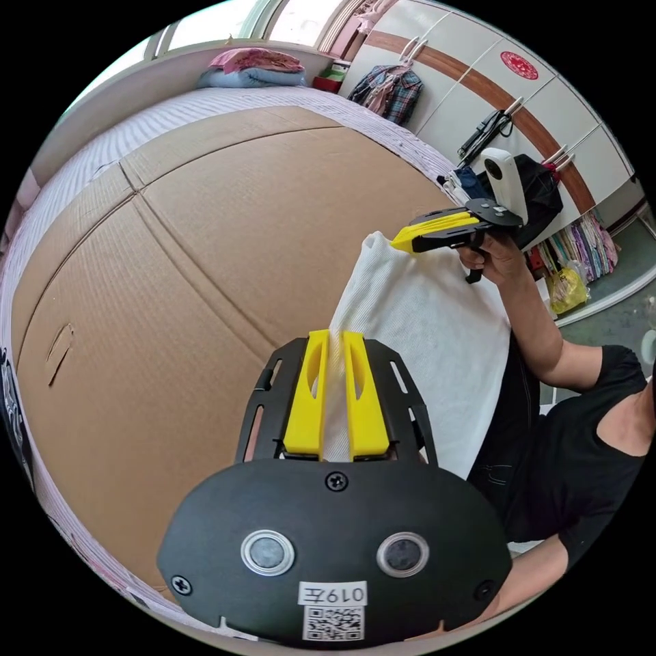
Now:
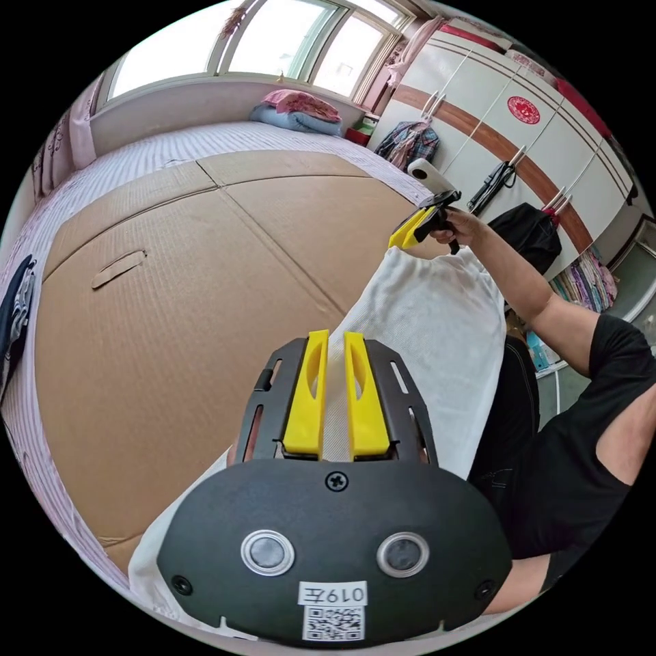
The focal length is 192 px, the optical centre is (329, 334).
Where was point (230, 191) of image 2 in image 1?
[151, 193]
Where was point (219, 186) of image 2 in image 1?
[140, 190]
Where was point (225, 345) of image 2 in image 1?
[169, 428]
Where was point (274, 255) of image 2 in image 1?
[199, 282]
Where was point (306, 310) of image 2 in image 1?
[248, 364]
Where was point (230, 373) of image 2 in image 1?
[184, 459]
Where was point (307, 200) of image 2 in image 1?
[248, 176]
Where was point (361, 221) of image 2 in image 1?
[325, 189]
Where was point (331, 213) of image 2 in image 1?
[281, 188]
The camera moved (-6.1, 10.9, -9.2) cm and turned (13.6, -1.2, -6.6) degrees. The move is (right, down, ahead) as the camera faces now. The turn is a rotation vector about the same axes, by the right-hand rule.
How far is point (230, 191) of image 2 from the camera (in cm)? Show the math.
Match in image 1: (151, 193)
Lens distortion: too large to triangulate
Estimated depth ≈ 37.5 cm
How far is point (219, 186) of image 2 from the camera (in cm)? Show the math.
Match in image 1: (140, 190)
Lens distortion: too large to triangulate
Estimated depth ≈ 37.3 cm
